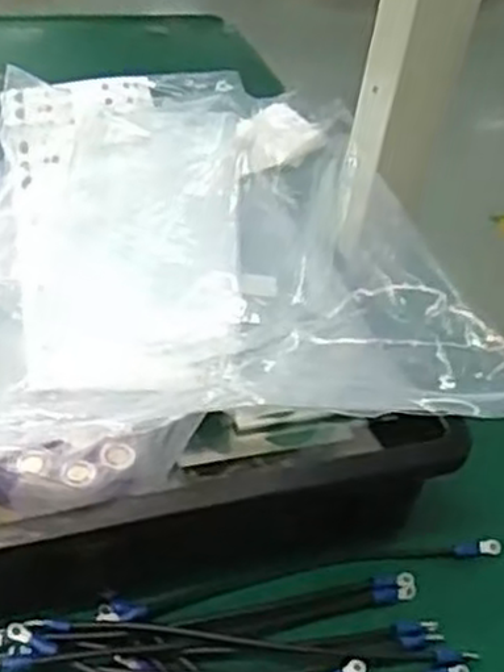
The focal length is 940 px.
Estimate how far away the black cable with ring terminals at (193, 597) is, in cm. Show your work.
Endpoints: (95, 615), (501, 543)
Actual size ≈ 21.6 cm
Size in pixels = √((501 − 95)² + (615 − 543)²) = 412 px
Distance from the camera = focal length × actual size / size in pixels = 940 × 21.6 / 412 = 49.3 cm
